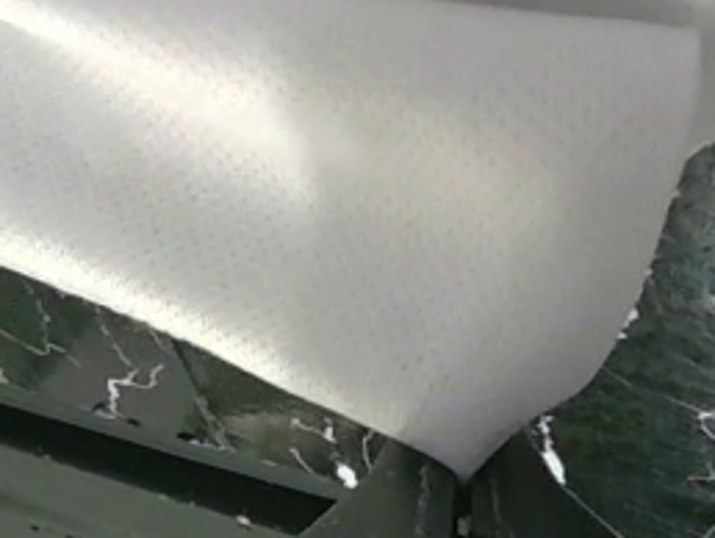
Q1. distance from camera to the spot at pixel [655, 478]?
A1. About 19.2 cm.

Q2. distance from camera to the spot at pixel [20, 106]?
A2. About 14.0 cm.

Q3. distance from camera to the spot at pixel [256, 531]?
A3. About 29.9 cm.

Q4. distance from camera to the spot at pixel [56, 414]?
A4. About 29.0 cm.

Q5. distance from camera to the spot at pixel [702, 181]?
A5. About 12.5 cm.

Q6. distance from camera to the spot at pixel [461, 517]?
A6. About 10.2 cm.

